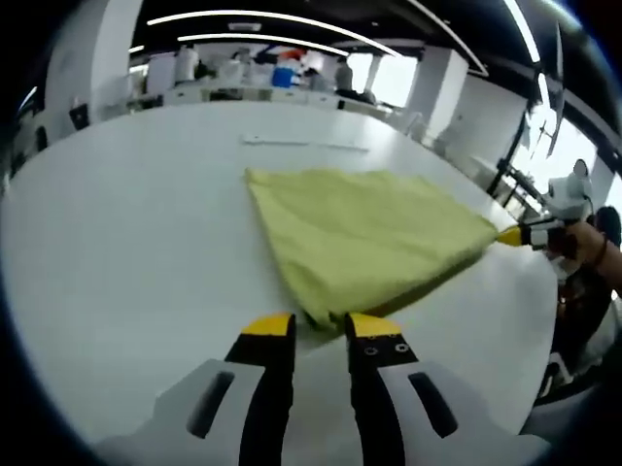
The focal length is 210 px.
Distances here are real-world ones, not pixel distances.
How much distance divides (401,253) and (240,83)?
2.310 m

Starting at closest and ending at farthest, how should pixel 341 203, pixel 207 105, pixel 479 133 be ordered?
pixel 341 203 < pixel 207 105 < pixel 479 133

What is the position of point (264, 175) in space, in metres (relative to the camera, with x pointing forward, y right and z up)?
(0.253, -0.069, 0.068)

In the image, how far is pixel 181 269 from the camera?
0.426 feet

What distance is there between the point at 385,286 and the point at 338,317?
0.142ft

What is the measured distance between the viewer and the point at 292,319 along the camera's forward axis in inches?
3.94

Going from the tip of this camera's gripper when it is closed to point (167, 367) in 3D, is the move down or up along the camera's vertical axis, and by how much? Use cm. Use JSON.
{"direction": "down", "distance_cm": 3.2}

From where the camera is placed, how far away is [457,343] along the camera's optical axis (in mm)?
126

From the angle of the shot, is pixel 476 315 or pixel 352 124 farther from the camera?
pixel 352 124

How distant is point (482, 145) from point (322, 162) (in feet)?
15.270

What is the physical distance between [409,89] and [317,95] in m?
3.330

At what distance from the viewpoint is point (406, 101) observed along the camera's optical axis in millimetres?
3680

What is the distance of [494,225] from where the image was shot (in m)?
0.261

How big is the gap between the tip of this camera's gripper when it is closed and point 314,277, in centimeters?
2.1

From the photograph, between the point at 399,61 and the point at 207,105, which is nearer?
the point at 207,105

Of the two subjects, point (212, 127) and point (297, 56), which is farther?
point (297, 56)

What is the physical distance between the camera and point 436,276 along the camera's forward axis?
17.2cm

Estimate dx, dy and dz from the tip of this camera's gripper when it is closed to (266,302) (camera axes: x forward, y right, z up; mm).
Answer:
(7, -33, 0)

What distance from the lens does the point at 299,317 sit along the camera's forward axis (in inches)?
5.04

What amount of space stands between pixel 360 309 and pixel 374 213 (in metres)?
0.134

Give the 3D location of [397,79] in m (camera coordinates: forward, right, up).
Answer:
(3.962, 1.993, 3.791)

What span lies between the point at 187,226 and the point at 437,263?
0.240m

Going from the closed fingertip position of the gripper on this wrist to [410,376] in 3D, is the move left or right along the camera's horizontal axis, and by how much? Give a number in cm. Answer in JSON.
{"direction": "right", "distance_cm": 3.6}

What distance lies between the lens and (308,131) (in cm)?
47.2

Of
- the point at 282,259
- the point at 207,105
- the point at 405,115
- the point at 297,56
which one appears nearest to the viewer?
the point at 282,259

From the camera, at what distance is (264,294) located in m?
0.135

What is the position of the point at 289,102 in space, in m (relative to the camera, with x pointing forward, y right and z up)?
(1.922, -0.319, 1.359)
